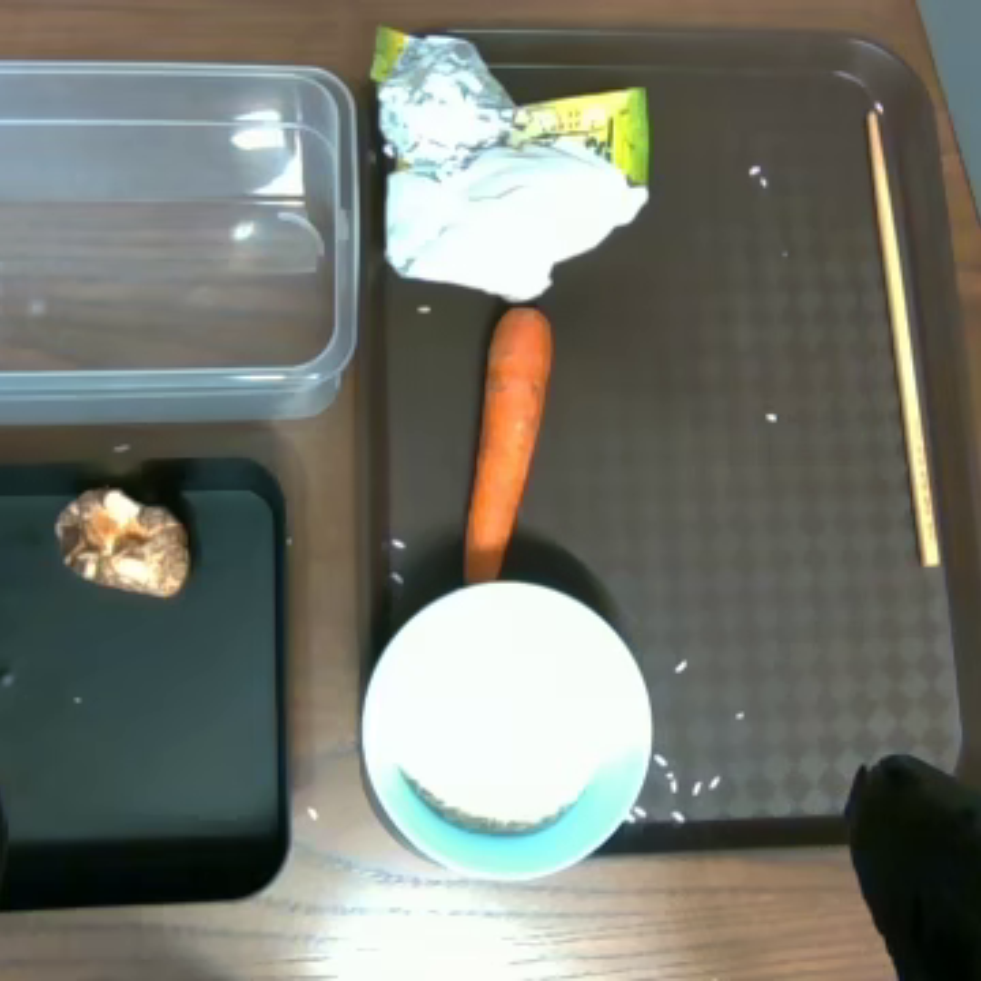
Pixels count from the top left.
At what distance from the camera does the carrot stick appear? Roughly is fine. Reply in plain English.
Maybe 411 millimeters.

For a 300 millimeters opening, is the white bowl narrow enough?
yes

